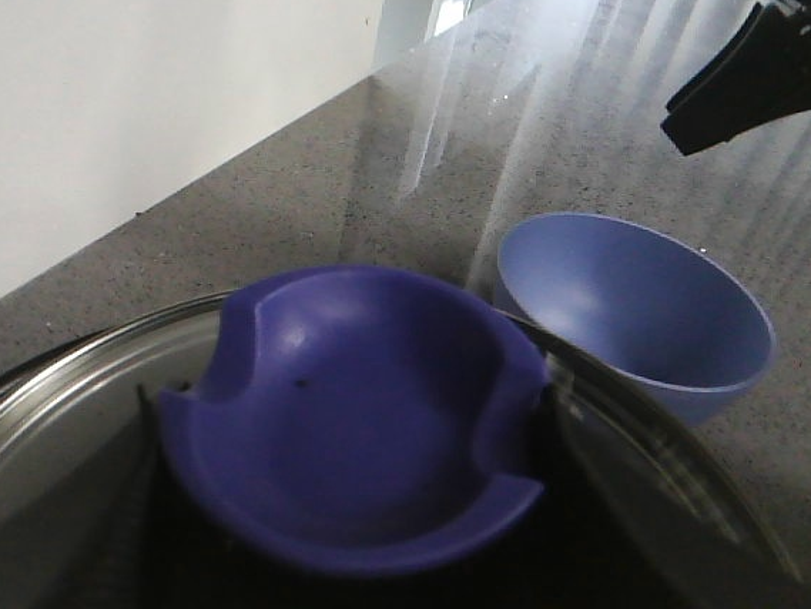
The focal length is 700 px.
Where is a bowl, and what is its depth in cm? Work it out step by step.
Location: (348, 431)
Endpoints: (159, 415), (526, 425)
Size in the image = sqrt((526 - 159)**2 + (425 - 415)**2) = 367 px
Physical size ~ 5.4 cm
Distance = focal length * physical size / size in the image = 700 * 5.4 / 367 = 10.3 cm
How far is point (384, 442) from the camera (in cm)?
10.8
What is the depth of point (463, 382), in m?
0.115
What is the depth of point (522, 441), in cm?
10.5
